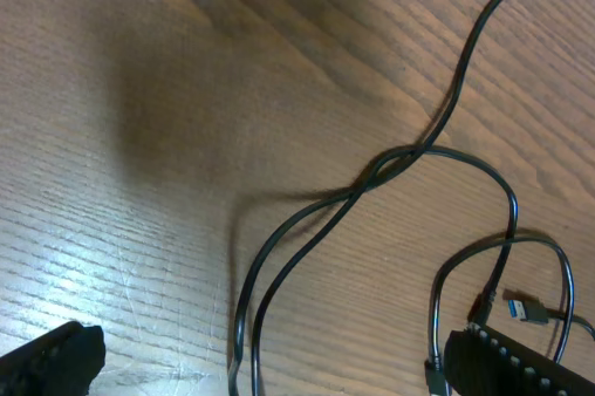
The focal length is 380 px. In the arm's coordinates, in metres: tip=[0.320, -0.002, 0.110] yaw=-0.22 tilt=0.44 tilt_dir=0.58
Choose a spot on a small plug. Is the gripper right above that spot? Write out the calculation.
Small plug: pixel (527, 309)
Spot straight below the gripper: (207, 241)
Error right in the picture: about 0.236 m
Error up in the picture: about -0.066 m
Picture right, in the arm's axes = (cos(yaw), sin(yaw)) = (cos(-0.22), sin(-0.22)) = (0.976, -0.218)
Picture up, in the arm's axes = (-sin(yaw), cos(yaw)) = (0.218, 0.976)
Move = error right * picture right + error up * picture up = 0.236 * (0.976, -0.218) + (-0.066) * (0.218, 0.976) = (0.216, -0.116) m
Target = tip + move = (0.320, -0.002) + (0.216, -0.116) = (0.536, -0.118) m
Length of the move = sqrt(0.216^2 + (-0.116)^2) = 0.245 m
Lined up (within 0.02 m)? 0.245 >= 0.02, so no
